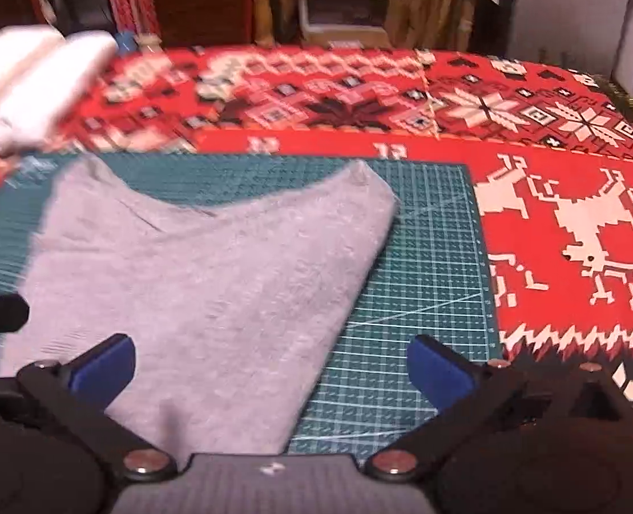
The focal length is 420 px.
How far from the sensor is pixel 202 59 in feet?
1.720

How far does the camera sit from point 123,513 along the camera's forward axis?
0.042 metres

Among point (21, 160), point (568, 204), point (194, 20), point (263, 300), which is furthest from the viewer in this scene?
point (194, 20)

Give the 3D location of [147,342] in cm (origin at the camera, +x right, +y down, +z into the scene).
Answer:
(-9.2, 4.8, 21.7)

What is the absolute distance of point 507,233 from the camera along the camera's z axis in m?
0.291

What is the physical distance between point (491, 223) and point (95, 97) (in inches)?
19.12

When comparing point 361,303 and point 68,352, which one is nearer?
point 68,352

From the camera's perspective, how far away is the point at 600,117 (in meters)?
0.403

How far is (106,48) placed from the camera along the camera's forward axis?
1.677ft

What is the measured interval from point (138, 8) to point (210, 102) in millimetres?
1860

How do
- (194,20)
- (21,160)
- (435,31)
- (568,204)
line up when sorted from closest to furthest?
(568,204) < (21,160) < (435,31) < (194,20)

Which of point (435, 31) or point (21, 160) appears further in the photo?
point (435, 31)

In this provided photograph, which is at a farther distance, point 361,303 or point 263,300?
point 361,303

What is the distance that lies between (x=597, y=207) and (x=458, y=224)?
5.58 inches

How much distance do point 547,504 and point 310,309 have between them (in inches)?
7.51

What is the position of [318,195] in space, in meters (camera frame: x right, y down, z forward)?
(0.001, -0.041, 0.284)

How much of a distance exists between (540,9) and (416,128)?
1.422 metres

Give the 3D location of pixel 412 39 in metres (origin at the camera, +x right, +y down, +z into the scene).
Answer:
(0.425, -0.901, 1.582)

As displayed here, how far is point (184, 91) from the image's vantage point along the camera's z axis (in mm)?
458

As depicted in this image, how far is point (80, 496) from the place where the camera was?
4.2cm

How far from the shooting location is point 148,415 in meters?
0.191

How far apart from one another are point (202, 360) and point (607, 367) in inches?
9.59

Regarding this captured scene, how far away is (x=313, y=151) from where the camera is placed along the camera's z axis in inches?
14.30
